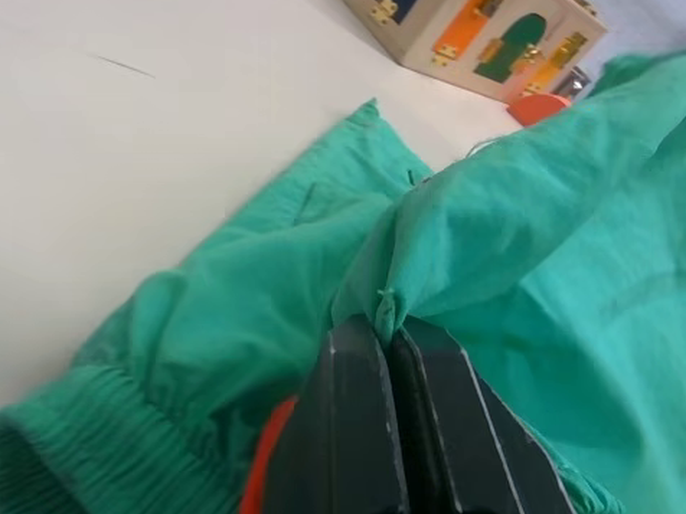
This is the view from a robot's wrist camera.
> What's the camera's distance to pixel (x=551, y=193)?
11 centimetres
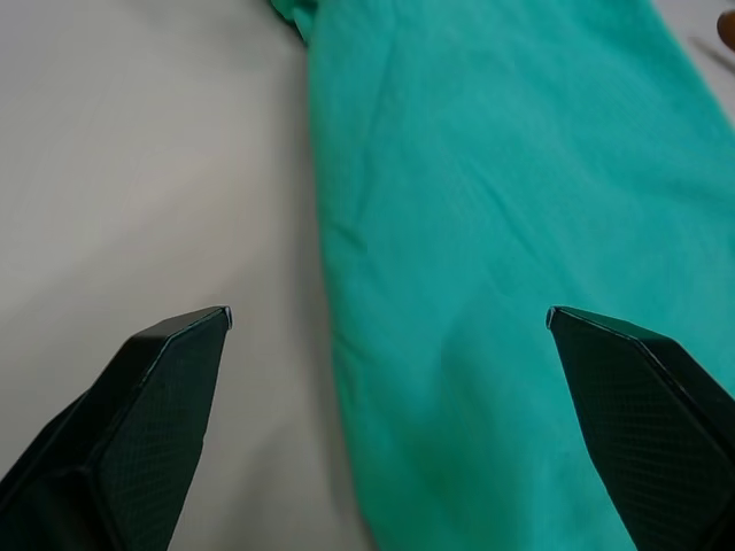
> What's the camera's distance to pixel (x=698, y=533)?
6 centimetres
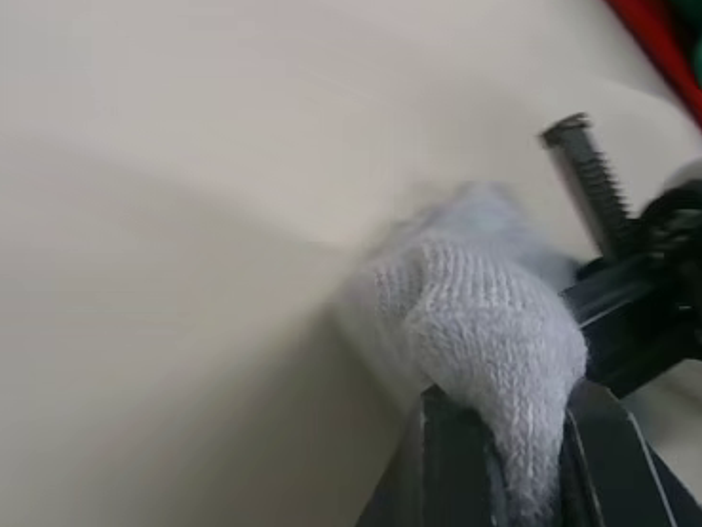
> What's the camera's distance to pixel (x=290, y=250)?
16 centimetres
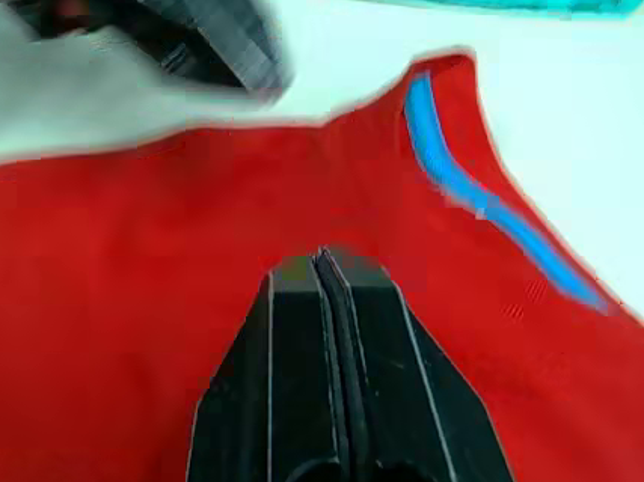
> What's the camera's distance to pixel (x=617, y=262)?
18 centimetres
